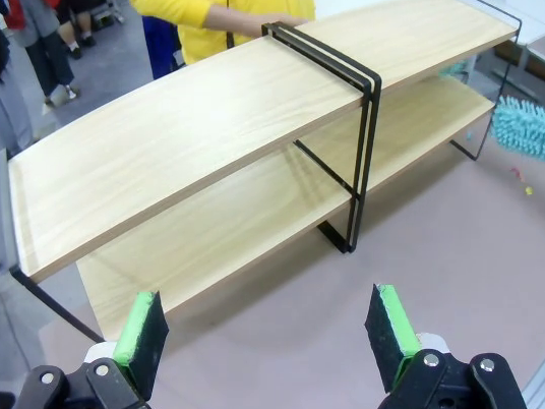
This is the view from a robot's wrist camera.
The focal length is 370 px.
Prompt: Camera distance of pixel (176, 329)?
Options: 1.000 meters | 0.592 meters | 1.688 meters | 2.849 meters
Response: 0.592 meters

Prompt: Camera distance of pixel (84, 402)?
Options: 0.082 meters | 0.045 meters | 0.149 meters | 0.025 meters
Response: 0.082 meters

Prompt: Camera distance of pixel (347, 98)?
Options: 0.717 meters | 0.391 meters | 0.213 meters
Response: 0.391 meters

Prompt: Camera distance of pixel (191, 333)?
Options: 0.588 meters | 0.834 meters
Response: 0.588 meters

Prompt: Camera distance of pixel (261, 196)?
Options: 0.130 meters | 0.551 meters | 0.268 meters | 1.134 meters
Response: 0.551 meters

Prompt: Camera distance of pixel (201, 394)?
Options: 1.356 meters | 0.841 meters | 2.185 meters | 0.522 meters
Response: 0.522 meters

